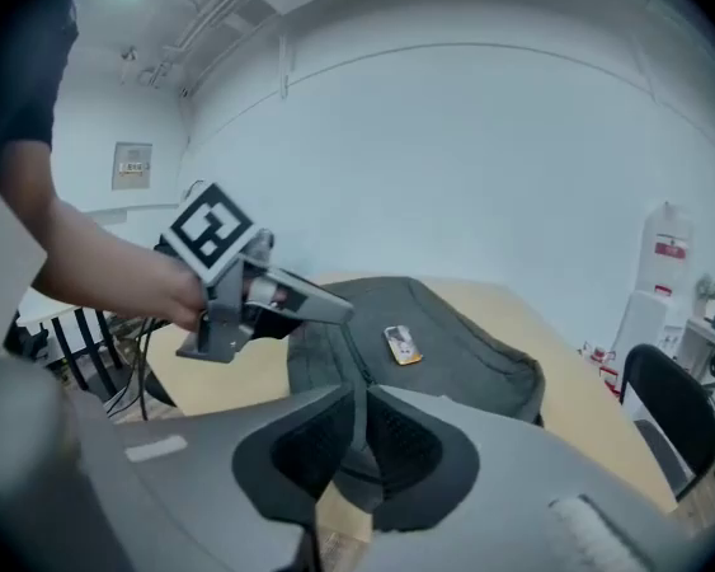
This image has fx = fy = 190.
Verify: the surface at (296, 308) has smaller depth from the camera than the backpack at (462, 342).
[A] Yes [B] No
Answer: [A] Yes
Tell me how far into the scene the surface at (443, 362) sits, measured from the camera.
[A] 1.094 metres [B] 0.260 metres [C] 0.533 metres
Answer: [B] 0.260 metres
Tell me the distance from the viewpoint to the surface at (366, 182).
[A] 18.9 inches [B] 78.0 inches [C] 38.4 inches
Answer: [C] 38.4 inches
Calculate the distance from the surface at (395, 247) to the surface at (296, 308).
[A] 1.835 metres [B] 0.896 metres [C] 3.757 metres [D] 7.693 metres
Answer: [B] 0.896 metres
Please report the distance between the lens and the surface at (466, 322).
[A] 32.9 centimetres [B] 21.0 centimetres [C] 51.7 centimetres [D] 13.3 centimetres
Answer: [A] 32.9 centimetres
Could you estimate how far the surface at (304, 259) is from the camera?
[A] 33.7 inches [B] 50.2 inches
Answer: [B] 50.2 inches
